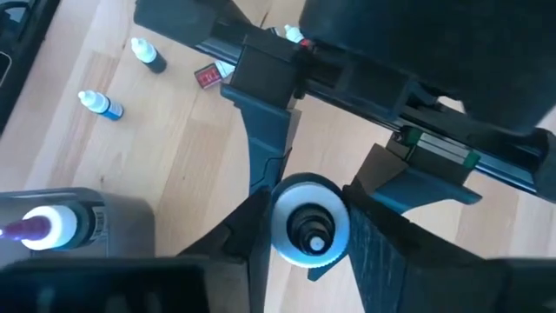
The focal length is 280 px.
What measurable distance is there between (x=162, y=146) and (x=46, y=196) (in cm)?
10.2

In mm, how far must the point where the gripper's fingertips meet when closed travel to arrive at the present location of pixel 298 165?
161

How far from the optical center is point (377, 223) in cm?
7.4

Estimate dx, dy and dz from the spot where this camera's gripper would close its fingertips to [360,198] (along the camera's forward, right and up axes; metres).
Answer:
(-0.017, 0.017, 0.005)

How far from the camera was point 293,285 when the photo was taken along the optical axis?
0.255 metres

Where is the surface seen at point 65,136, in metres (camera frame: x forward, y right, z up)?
(0.285, -0.216, 0.020)

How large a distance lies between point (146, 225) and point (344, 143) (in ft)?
0.651

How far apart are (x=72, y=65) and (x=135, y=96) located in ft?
0.265

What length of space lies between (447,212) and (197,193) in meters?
0.235

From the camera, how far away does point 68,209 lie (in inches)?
7.48

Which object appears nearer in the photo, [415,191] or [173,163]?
[415,191]

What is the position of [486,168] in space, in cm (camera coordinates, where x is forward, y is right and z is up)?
(9.7, 7.3, -0.4)

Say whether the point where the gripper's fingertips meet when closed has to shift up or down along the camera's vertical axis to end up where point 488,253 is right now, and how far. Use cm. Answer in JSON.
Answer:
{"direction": "down", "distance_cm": 6.9}

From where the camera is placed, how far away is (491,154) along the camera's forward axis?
97 millimetres

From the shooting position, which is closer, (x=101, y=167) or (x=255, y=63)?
(x=255, y=63)

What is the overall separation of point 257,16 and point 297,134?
0.131 metres

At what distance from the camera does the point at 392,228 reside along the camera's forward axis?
72 mm

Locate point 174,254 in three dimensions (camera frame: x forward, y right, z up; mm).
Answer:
(264, -97, -92)

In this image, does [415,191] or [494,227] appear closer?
[415,191]

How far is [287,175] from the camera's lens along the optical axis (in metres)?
0.268

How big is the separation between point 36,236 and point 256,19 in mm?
258

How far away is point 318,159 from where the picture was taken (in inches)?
10.60

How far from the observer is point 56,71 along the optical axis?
0.971 ft

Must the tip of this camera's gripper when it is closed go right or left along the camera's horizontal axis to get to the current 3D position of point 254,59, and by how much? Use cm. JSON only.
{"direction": "left", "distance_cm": 1.8}

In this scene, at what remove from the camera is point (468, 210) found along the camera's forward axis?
25.6cm
